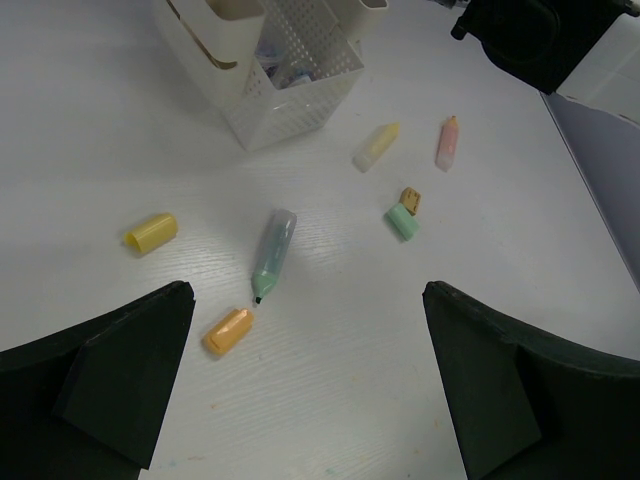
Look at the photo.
In this picture, how far from the camera is the light green marker at 283,224? I need it in centimeters. No need to be exact. Don't use digits.
Forty-one centimetres.

In this picture, how far from the camera is the yellow marker at 221,339? I need it in centimeters. No need to be exact. Don't use digits.
Thirty-four centimetres.

In this picture, how far from the camera is the organizer at 263,114? I need it in centimeters. No need to be exact. Don't use digits.
Thirty-seven centimetres.

In this picture, how far from the camera is the pink marker at 450,130? I need it in centimeters. No need to be exact. Don't use digits.
Fifty-eight centimetres.

